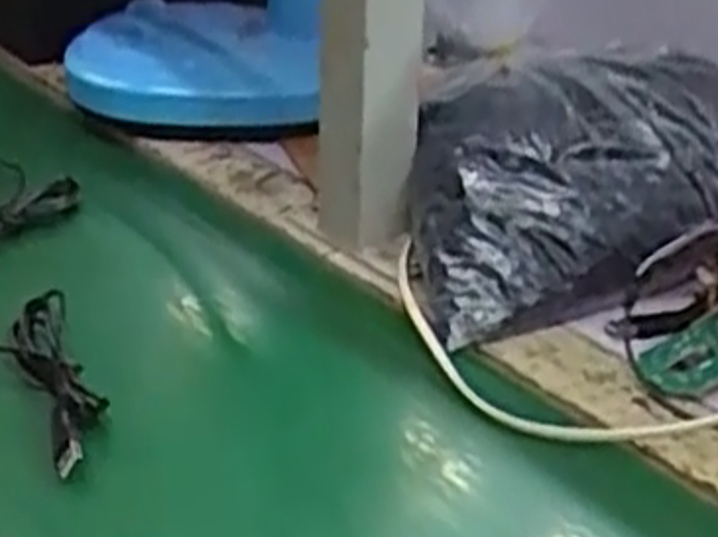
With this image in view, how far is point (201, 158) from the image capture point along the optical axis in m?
0.81

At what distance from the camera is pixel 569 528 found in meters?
0.47

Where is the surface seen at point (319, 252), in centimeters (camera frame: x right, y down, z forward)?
(-2.2, -0.9, 70.2)

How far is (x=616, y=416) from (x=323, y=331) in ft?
0.52

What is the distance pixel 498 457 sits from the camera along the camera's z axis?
0.53 m

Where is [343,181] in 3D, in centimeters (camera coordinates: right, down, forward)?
(-0.9, -4.8, 70.2)

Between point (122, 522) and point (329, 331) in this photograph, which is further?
point (329, 331)

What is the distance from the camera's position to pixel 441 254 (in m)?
0.62

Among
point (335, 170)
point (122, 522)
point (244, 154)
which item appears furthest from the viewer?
point (244, 154)

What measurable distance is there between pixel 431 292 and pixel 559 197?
0.08 m

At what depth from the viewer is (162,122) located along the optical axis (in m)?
0.84

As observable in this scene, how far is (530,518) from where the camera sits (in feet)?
1.56

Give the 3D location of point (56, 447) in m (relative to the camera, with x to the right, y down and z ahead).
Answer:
(-0.130, 0.077, 0.522)

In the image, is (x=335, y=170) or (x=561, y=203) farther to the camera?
(x=335, y=170)

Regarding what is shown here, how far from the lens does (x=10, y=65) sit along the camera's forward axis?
932 mm

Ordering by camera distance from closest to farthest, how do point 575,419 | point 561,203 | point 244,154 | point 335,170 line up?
point 575,419
point 561,203
point 335,170
point 244,154

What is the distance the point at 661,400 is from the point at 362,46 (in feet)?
0.72

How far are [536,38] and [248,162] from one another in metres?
0.19

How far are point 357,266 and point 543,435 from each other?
17.1 centimetres

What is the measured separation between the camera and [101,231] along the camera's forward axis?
2.429 ft

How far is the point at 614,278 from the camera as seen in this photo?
63.0 cm

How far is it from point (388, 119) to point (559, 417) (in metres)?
0.19

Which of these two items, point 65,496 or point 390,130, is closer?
point 65,496
